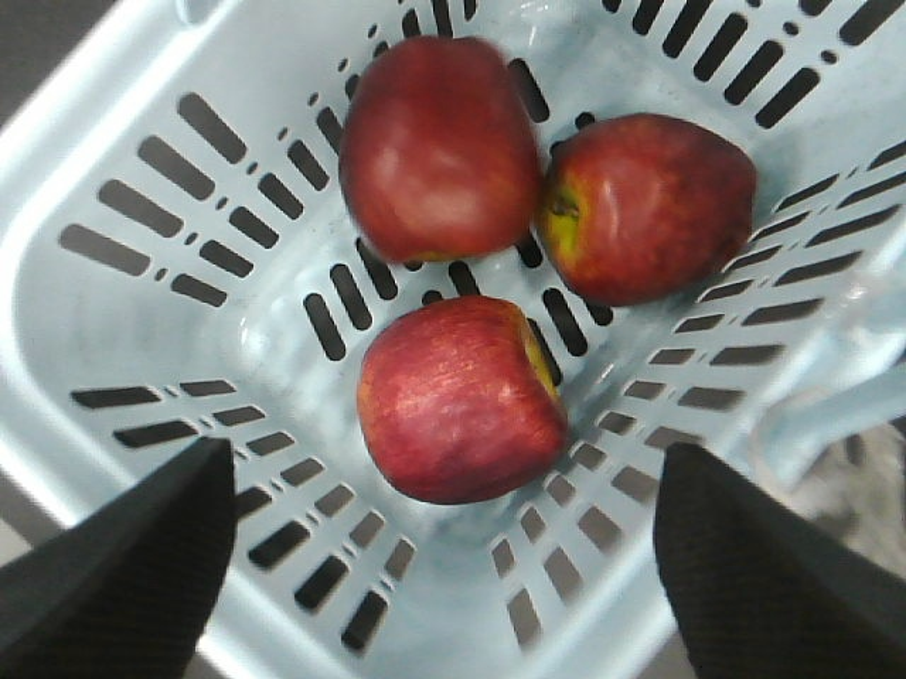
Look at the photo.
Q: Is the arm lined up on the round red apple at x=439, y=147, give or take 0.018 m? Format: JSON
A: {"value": false}
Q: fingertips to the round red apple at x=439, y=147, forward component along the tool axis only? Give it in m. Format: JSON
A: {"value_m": 0.137}
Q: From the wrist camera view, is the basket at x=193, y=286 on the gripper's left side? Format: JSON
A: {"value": true}
